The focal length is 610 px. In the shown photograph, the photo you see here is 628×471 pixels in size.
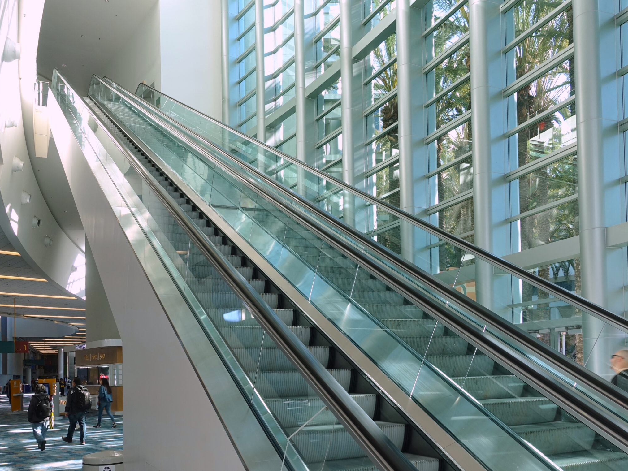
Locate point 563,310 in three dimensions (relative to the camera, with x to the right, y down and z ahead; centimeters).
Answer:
(196, 59, 492)

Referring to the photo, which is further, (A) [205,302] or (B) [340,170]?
(B) [340,170]

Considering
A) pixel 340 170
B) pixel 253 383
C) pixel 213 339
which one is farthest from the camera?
pixel 340 170

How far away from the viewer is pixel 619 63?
8.25m

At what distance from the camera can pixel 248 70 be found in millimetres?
19431

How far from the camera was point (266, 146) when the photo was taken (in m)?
9.77

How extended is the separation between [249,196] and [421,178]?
535cm

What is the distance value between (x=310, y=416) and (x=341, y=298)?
2407 millimetres

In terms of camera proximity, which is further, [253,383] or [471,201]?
[471,201]

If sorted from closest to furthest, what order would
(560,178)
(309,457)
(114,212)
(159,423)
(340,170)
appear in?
(309,457) → (159,423) → (114,212) → (560,178) → (340,170)

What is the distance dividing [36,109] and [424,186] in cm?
1049

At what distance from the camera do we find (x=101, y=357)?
17733 mm

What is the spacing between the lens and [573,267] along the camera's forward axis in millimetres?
8819

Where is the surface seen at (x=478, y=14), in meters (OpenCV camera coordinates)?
(2.58, -3.48, 9.78)

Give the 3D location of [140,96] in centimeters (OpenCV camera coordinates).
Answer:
(-500, -403, 1755)

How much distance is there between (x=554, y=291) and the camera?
16.2 ft

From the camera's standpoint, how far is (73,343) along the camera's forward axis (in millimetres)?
59224

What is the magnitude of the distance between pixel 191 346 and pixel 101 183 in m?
5.06

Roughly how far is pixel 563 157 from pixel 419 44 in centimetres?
416

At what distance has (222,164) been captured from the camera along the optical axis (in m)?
7.82

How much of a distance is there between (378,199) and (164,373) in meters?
3.30

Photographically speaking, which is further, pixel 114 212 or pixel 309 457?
pixel 114 212

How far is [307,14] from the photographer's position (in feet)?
51.8
